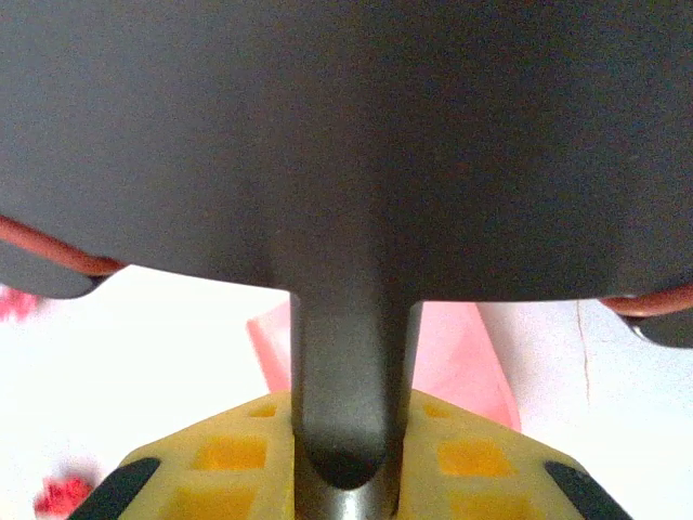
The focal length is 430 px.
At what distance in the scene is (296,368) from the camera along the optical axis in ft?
0.230

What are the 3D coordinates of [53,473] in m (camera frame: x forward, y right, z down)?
(0.422, -0.291, 0.214)

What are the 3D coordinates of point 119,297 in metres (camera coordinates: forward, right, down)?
(0.345, -0.183, 0.030)

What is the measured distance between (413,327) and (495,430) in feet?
0.091

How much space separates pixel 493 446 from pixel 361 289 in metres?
0.037

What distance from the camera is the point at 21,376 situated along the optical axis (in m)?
0.427

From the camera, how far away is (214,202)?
0.052 metres

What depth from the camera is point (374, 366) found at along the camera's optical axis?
6.6 centimetres

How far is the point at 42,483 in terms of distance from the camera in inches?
17.06

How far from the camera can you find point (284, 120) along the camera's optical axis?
0.152 ft

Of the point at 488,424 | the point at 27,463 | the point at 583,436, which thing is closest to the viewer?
the point at 488,424

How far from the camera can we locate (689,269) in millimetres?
55

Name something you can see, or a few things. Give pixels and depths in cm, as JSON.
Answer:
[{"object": "dark brush handle", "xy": [352, 358], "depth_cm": 6.6}]

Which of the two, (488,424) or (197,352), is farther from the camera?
(197,352)

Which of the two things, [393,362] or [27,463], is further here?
[27,463]

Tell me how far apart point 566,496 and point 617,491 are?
0.190 meters

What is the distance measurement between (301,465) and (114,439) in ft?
1.237

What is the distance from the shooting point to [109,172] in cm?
5.0
